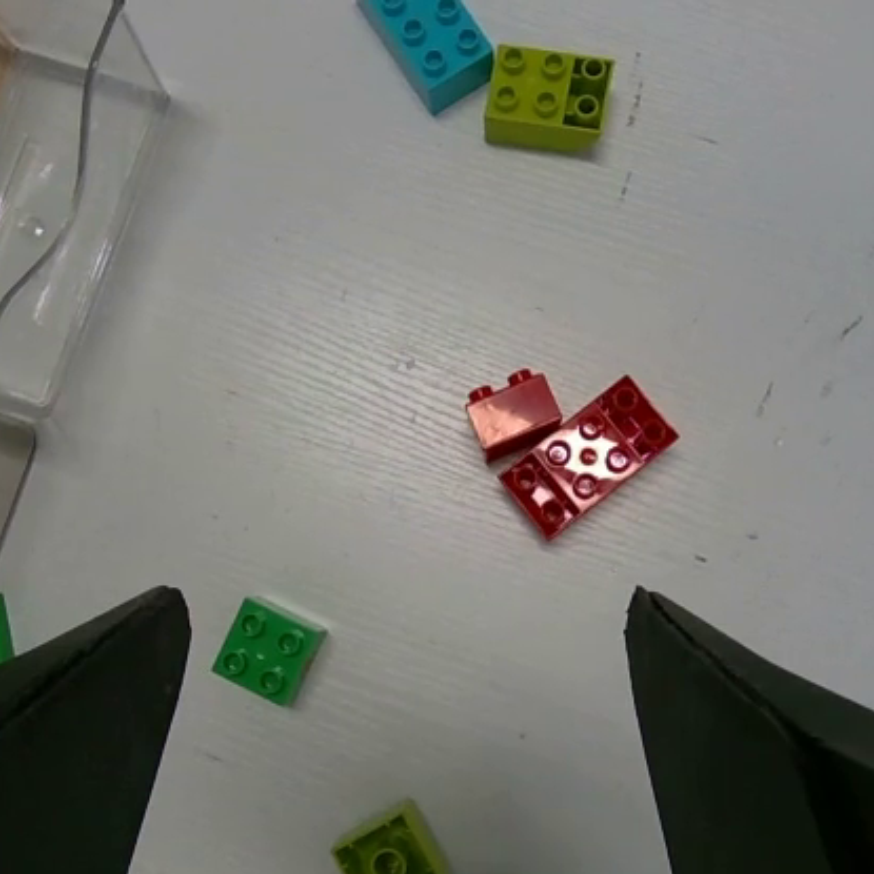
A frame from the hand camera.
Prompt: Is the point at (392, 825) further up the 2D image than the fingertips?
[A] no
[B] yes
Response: [A]

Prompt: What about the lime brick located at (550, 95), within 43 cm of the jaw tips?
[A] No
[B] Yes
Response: [B]

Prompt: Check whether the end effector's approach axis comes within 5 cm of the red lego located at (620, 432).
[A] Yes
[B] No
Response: [B]

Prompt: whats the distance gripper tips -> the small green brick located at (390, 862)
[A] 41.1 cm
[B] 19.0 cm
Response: [B]

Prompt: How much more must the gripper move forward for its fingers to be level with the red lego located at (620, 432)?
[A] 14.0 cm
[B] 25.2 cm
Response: [A]

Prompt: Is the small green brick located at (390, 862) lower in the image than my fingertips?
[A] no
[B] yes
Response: [B]

